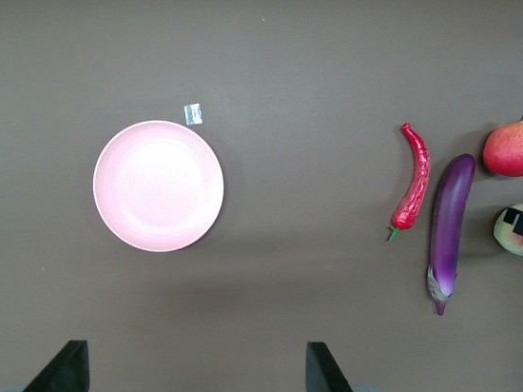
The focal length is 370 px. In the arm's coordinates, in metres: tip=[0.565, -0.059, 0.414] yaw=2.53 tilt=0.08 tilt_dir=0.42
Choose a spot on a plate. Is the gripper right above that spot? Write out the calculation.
Plate: at (158, 175)
Spot straight below the gripper: (225, 209)
Gap right in the picture ~ -0.103 m
Gap up in the picture ~ 0.055 m
Picture right, in the arm's axes = (cos(yaw), sin(yaw)) = (cos(2.53), sin(2.53)) = (-0.819, 0.574)
Picture up, in the arm's axes = (-sin(yaw), cos(yaw)) = (-0.574, -0.819)
Move = gap right * picture right + gap up * picture up = -0.103 * (-0.819, 0.574) + 0.055 * (-0.574, -0.819) = (0.053, -0.104) m
Target = tip + move = (0.565, -0.059) + (0.053, -0.104) = (0.618, -0.163) m
Length of the move = sqrt(0.053**2 + (-0.104)**2) = 0.117 m
Lined up (within 0.02 m)? 0.117 >= 0.02, so no
